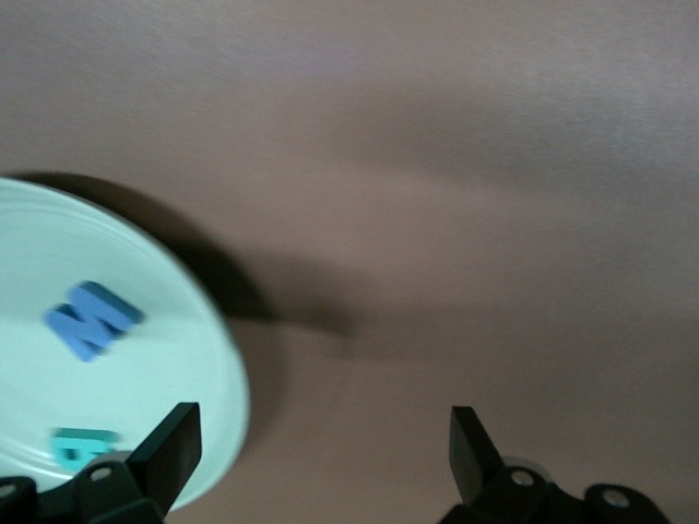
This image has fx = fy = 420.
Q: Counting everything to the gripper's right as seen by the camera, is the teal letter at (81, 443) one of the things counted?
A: No
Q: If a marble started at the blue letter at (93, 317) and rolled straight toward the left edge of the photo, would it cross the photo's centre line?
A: No
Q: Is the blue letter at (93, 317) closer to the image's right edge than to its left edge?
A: No
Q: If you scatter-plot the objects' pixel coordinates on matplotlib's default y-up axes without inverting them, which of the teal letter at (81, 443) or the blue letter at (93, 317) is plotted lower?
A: The blue letter
